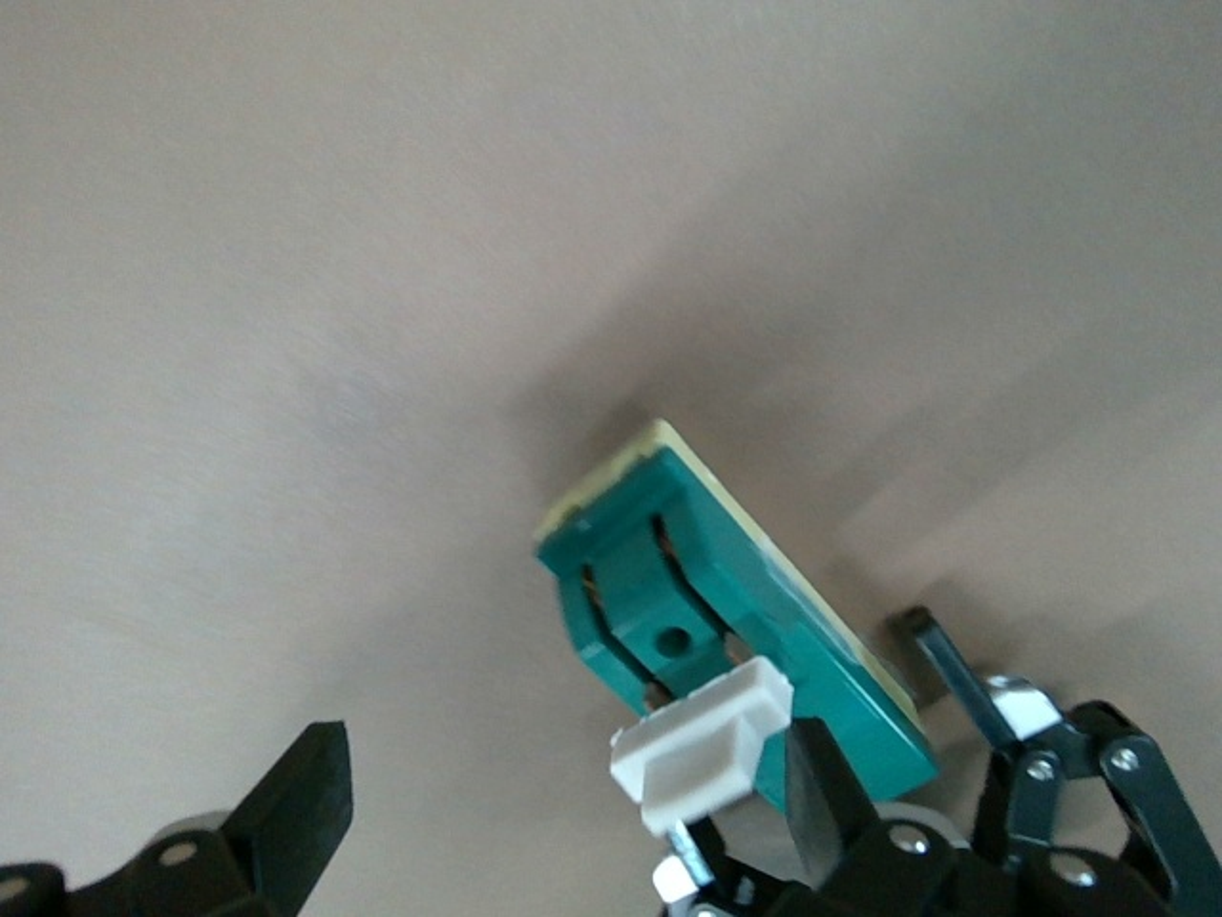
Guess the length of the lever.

4.0 cm

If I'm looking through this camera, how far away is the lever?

15.3 cm

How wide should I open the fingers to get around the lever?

2.4 cm

